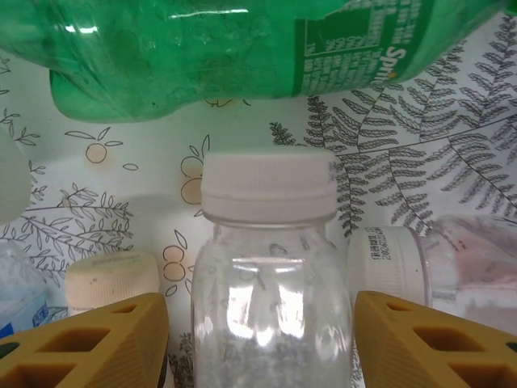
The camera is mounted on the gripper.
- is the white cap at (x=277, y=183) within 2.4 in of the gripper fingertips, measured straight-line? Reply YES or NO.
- YES.
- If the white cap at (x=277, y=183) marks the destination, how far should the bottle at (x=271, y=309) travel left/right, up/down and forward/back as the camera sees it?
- Right: 0.0 in; up: 1.4 in; back: 0.3 in.
